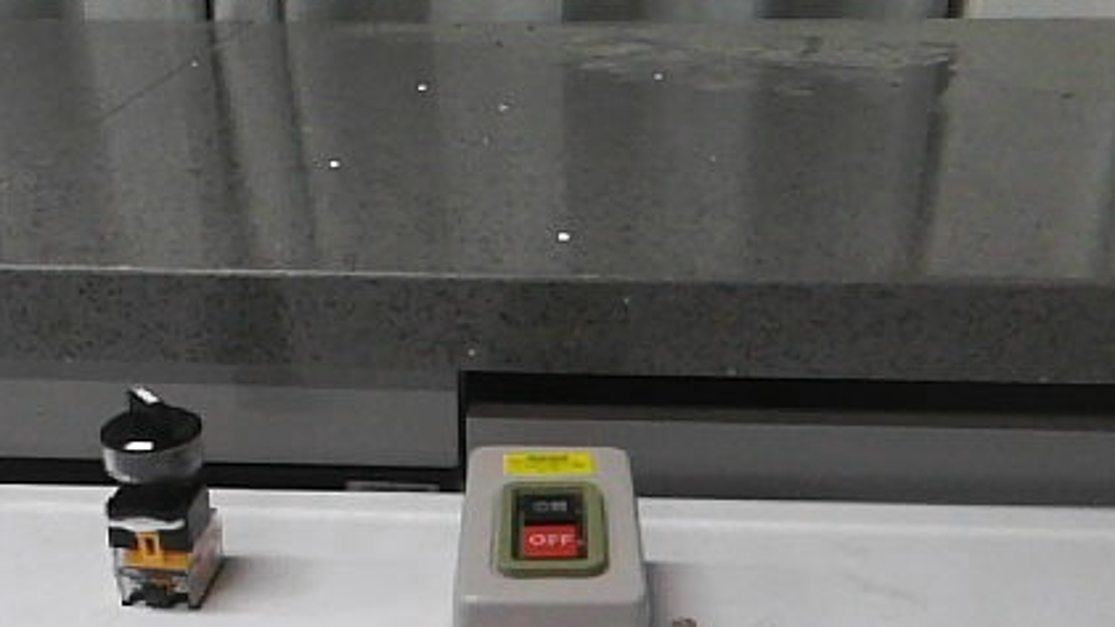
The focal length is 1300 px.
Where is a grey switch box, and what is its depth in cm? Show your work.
Pixel: (549, 591)
Edges: (454, 588), (650, 588)
Apparent size = 650 - 454 = 196 px
Physical size ≈ 5.8 cm
Distance from the camera = focal length · physical size / apparent size = 1300 · 5.8 / 196 = 38.5 cm
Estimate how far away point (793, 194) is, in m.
0.584
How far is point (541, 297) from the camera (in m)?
0.488
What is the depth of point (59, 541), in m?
0.509
